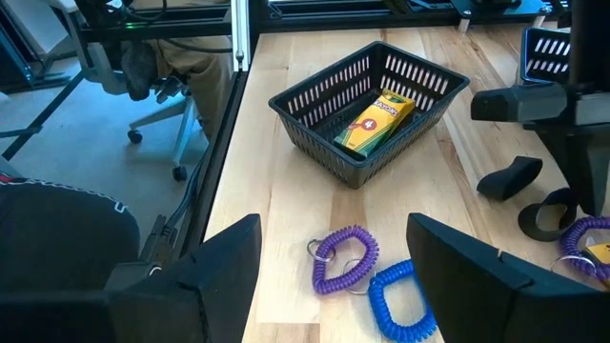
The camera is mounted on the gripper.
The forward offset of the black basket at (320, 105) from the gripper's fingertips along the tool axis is 22.5 cm.
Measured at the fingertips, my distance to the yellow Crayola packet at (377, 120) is 21.4 cm.
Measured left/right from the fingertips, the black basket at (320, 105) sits 0.2 cm left.
